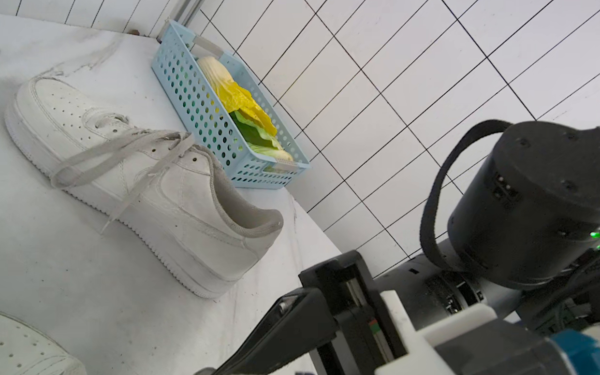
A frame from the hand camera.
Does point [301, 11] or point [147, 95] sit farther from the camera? point [301, 11]
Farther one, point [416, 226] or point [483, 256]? point [416, 226]
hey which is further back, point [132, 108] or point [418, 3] point [418, 3]
